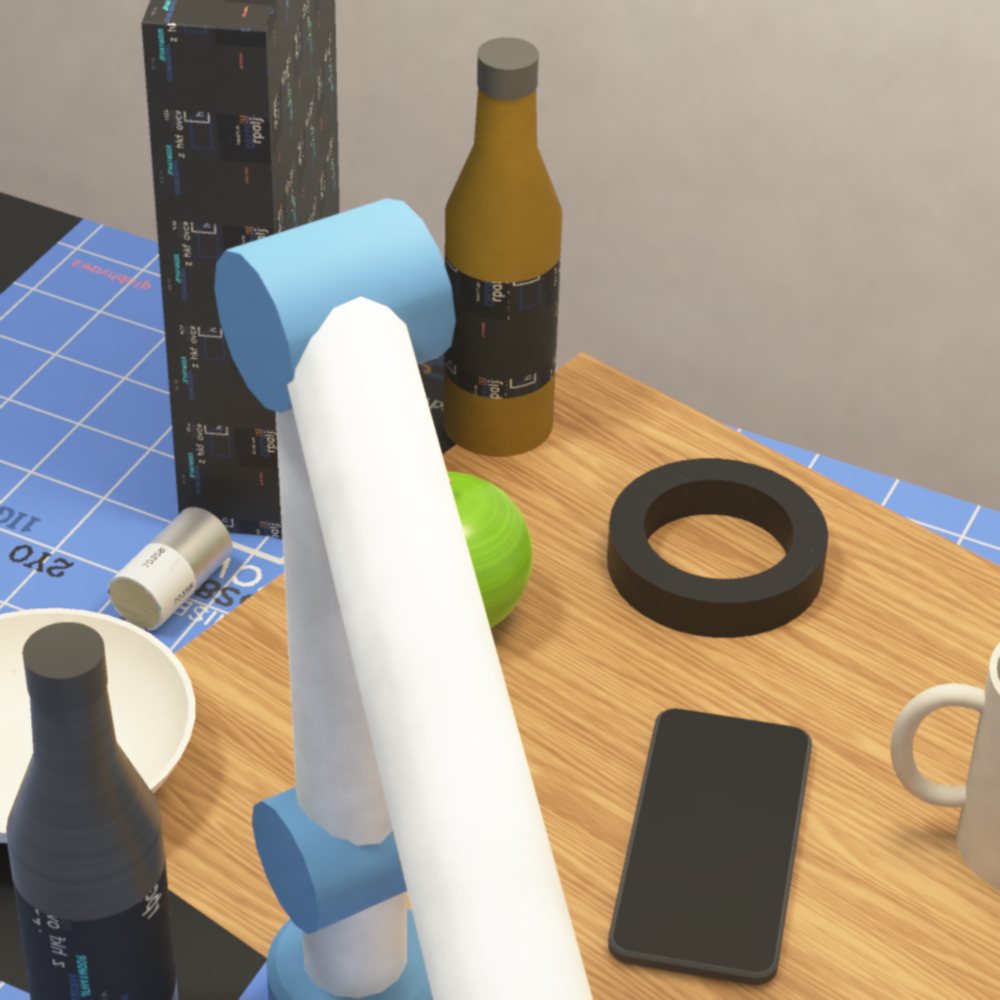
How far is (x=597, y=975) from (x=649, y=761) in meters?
0.124

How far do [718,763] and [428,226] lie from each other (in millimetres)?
745

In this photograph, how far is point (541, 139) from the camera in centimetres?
180.5

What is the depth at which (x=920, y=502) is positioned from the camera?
4.597 ft

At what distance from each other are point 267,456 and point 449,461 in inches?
4.85

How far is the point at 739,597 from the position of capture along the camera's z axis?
1.306m

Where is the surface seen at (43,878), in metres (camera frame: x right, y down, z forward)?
(-0.174, 0.144, 1.013)

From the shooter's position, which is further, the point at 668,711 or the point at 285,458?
the point at 668,711

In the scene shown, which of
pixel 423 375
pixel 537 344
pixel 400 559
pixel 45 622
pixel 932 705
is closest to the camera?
pixel 400 559

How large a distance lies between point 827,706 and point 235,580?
0.997ft

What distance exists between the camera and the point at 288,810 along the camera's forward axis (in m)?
1.041

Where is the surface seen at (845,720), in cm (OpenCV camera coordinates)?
(16.6, 10.6, 127.7)

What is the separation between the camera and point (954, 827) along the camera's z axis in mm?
1226

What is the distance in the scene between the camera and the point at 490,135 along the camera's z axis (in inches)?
51.54

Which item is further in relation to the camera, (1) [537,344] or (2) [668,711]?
(1) [537,344]

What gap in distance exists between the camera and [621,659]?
1306 millimetres

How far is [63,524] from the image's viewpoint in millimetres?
1373

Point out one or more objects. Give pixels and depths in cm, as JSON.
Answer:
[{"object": "box", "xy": [226, 192], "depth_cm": 123.1}]
